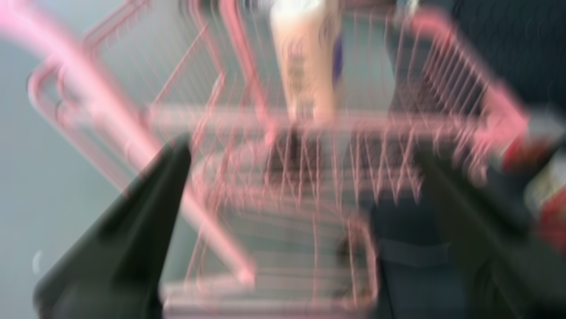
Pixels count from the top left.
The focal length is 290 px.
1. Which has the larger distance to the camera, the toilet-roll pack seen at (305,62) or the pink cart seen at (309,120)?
The toilet-roll pack.
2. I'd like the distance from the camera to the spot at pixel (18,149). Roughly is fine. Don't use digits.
One hundred twenty-eight centimetres.
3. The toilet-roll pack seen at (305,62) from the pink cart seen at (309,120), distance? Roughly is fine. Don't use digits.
Fifteen centimetres.
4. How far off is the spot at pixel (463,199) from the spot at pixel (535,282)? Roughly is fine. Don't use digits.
Three centimetres.
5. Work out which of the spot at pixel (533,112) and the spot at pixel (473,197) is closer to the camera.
The spot at pixel (473,197).
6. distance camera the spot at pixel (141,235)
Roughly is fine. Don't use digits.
Eight centimetres.
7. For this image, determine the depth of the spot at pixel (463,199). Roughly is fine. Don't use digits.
Nine centimetres.
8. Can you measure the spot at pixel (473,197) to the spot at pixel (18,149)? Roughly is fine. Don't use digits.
One hundred seventy centimetres.
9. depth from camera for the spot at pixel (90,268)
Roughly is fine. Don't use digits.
Seven centimetres.
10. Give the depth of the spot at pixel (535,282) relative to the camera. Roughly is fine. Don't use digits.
Seven centimetres.
